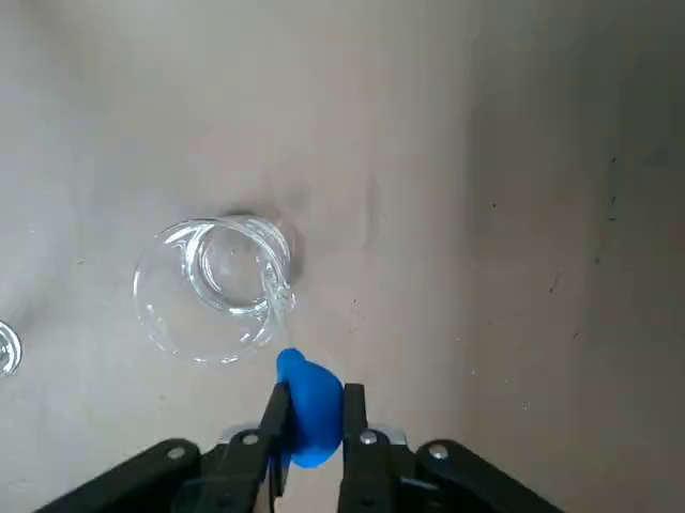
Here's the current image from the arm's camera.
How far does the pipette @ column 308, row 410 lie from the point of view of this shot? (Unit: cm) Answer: approx. 13.7 centimeters
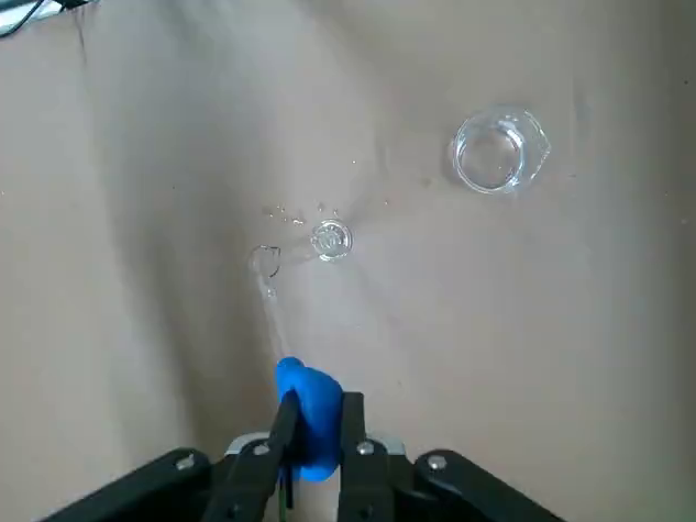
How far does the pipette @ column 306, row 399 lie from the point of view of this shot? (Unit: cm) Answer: approx. 14.1 centimeters
